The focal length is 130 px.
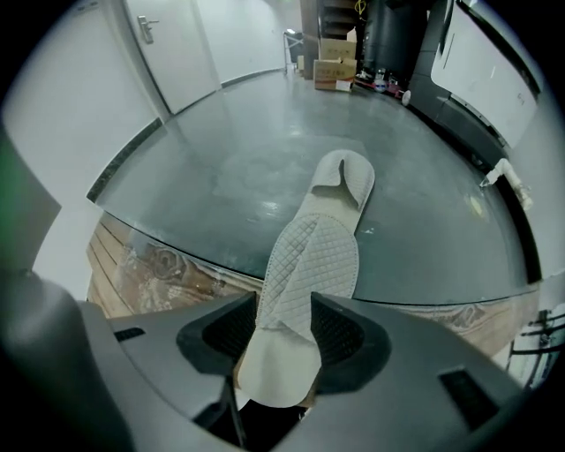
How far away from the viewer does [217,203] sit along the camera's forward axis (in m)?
0.243

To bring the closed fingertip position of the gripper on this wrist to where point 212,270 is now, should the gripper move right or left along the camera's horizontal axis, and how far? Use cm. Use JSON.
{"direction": "left", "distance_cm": 10.3}

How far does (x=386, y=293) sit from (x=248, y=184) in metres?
0.301

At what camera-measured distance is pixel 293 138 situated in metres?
0.327

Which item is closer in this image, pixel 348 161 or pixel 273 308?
pixel 273 308

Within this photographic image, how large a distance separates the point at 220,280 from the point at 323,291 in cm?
14.8

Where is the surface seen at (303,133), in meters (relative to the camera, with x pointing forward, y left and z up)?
(0.336, -0.060, 0.272)

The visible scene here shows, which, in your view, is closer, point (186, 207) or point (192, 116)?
point (186, 207)

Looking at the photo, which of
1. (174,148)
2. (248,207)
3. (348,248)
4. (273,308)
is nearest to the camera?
(273,308)

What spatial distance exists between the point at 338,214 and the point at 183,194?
0.340m

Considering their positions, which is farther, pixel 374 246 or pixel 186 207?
pixel 186 207

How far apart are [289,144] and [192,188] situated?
10.53 inches

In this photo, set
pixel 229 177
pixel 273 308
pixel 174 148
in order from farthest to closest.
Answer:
1. pixel 174 148
2. pixel 229 177
3. pixel 273 308

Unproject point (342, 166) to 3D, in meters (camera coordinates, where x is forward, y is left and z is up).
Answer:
(0.228, -0.114, 0.117)

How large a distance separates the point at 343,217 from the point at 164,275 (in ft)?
1.082

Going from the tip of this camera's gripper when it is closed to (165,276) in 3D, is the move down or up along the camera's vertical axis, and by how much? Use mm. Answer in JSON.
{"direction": "down", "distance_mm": 37}

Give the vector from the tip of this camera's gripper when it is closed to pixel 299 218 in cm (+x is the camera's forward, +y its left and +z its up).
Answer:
(9.6, -3.3, 6.7)

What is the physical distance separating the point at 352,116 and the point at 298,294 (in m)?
0.623

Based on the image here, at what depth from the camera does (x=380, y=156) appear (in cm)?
26.9

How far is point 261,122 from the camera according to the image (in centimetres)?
40.9

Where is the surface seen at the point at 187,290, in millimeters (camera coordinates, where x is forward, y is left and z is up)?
(177, 154, -103)

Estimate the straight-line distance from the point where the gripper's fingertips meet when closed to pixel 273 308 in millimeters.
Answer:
69

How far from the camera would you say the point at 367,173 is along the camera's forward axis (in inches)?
8.91

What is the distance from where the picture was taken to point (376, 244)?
0.178m

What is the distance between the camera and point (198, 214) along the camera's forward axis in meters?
0.237

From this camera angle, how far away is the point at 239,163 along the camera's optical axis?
0.294 metres

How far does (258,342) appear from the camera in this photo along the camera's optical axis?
136mm
